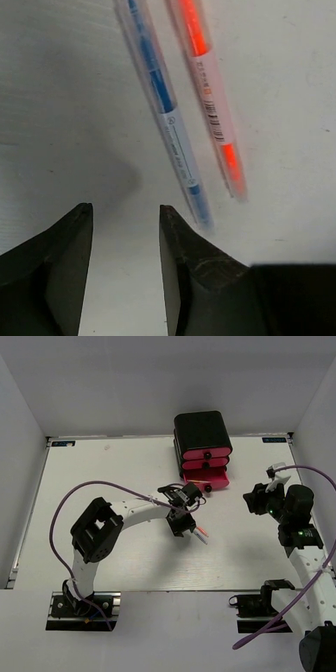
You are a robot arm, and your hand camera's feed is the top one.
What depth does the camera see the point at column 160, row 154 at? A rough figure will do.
6 in.
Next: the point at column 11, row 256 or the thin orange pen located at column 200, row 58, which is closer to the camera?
The point at column 11, row 256.
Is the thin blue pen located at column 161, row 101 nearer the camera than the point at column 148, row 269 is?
Yes.
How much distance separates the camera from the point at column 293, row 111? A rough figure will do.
7 in.
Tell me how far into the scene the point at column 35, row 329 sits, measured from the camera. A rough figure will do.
3 in.
